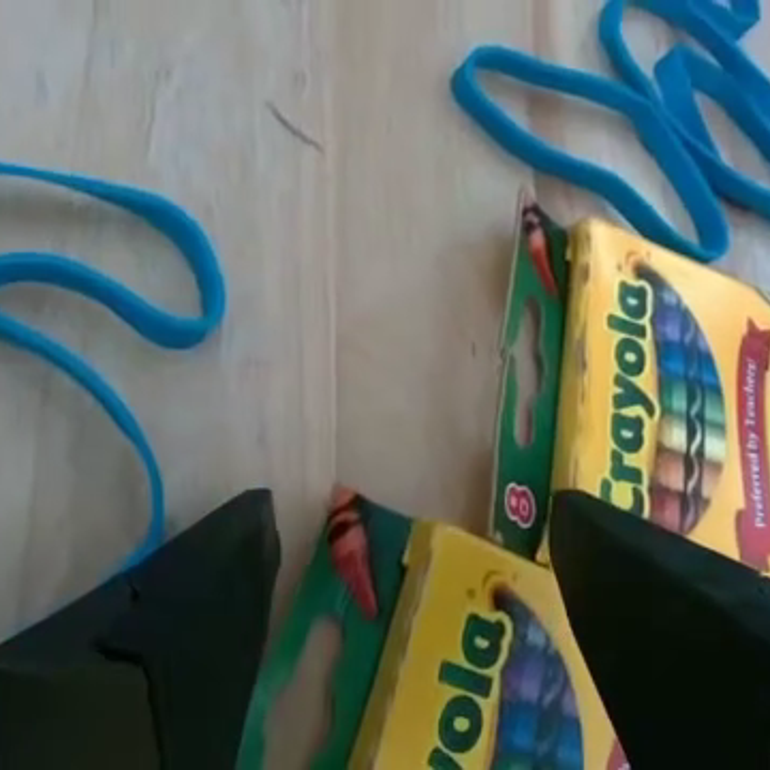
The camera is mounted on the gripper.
Seen in this image, does the gripper lie left or right of the adjacent box at pixel (713, 426)?
left
The adjacent box at pixel (713, 426) is the target. Which way does the crayon box at pixel (458, 661) have to move in the image to reach it, right or left?
right
Would a 0.01 metres forward shift leave the gripper's fingertips beyond the adjacent box at pixel (713, 426)?
no
Starting at the adjacent box at pixel (713, 426) in the picture, would you move down or up to reach the crayon box at pixel (458, 661)?
down
